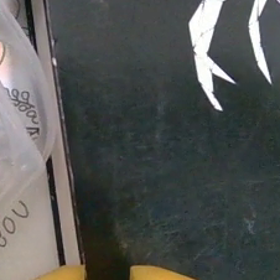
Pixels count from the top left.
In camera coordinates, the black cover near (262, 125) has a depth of 0.096 m.
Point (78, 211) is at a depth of 0.091 m.
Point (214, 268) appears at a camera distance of 0.096 m.
